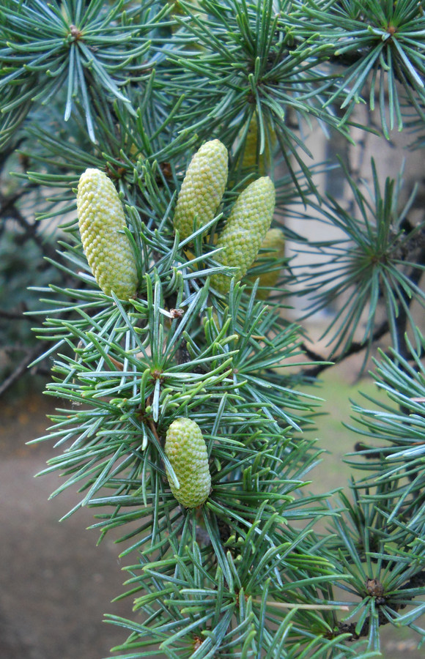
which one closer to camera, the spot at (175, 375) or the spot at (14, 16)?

The spot at (175, 375)

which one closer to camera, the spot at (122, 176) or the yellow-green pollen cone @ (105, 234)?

The yellow-green pollen cone @ (105, 234)

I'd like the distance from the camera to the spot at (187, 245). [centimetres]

About 27.1 cm

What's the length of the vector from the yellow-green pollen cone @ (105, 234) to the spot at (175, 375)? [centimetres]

About 4.7 cm

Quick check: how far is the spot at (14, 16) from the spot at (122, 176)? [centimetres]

About 6.3 cm

